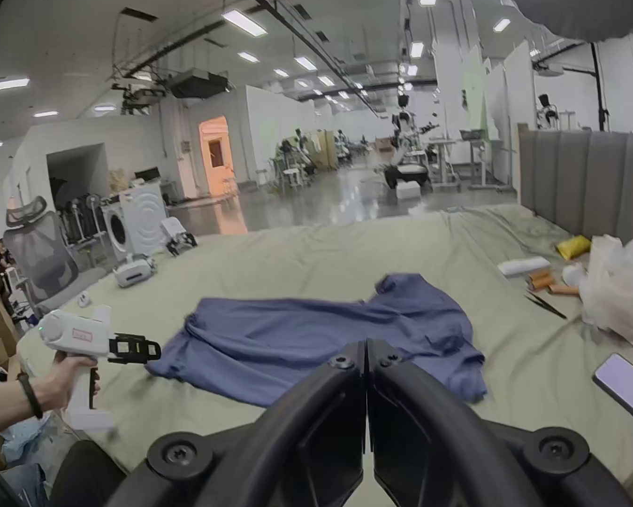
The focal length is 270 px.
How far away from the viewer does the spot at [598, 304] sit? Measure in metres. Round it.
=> about 0.27 m
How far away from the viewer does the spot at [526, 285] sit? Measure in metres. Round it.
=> about 0.48 m
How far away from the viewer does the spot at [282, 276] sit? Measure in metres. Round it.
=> about 0.81 m
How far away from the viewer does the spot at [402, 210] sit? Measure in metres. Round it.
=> about 2.99 m
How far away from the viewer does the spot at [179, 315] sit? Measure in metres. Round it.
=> about 0.69 m
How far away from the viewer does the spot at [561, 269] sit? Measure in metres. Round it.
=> about 0.47 m
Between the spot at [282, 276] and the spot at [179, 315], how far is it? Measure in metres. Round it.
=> about 0.33 m
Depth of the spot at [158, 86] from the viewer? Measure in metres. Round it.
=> about 5.88 m
